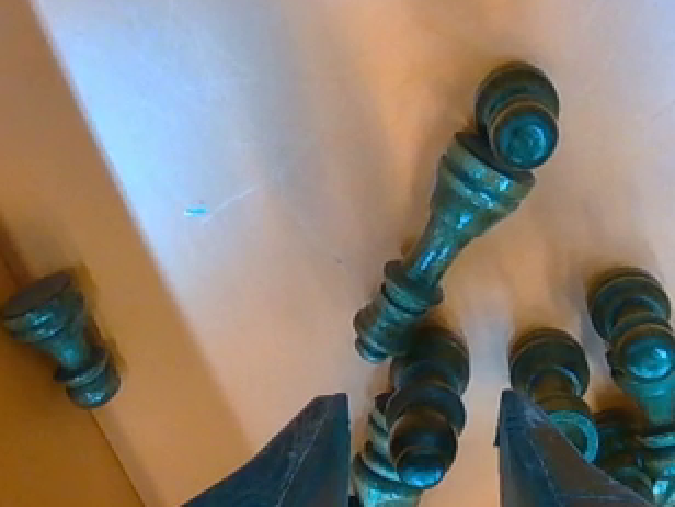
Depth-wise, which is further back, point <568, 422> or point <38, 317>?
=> Point <38, 317>
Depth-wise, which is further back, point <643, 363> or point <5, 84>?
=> Point <5, 84>
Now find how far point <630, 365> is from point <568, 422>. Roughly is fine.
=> ~15 millimeters
